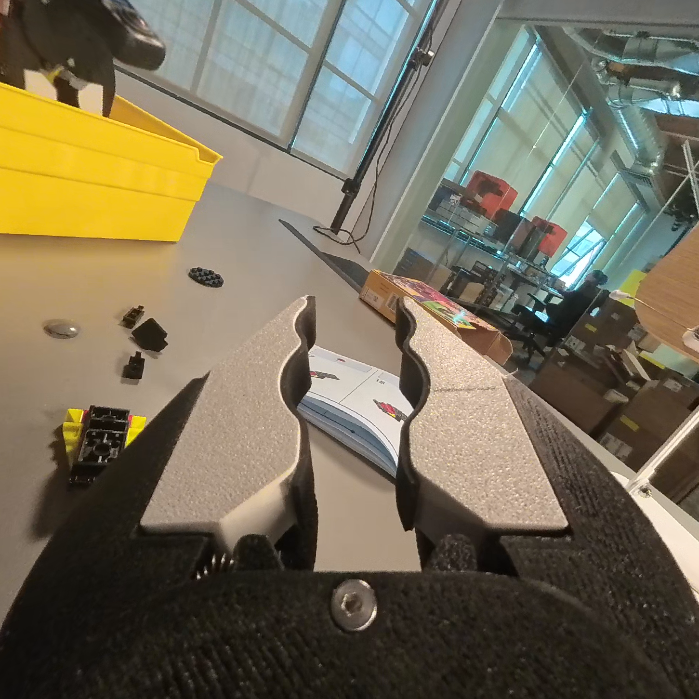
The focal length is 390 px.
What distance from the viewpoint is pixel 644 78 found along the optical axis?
3357 mm

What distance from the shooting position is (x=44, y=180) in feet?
0.913

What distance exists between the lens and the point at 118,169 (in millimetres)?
312

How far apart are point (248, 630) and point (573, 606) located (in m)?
0.042

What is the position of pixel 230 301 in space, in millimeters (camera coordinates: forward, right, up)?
(360, -110, 46)

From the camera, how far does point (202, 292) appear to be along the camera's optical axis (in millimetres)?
352

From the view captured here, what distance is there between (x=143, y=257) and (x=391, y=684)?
0.387m

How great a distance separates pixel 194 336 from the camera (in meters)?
0.286

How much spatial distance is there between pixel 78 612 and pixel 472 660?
52mm

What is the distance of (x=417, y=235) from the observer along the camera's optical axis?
422.5cm

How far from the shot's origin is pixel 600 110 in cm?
457.5

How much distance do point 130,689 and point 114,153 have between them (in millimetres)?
357

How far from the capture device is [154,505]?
0.068 m

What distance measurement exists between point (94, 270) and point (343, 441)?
0.231 meters

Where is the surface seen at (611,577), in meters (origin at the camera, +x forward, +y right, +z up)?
(0.057, 0.038, -0.033)

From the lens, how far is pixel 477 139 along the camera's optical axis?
4122mm

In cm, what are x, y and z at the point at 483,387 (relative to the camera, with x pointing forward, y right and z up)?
(9.2, 3.2, -0.8)
